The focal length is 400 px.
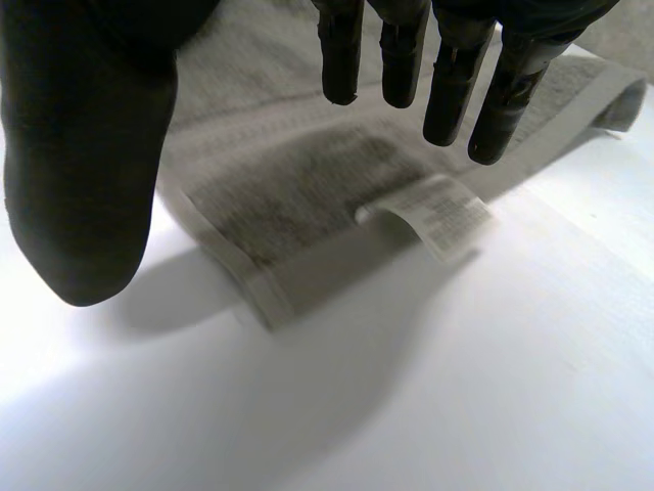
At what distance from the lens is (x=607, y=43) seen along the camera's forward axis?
0.611 m

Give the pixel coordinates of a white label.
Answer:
[439,215]
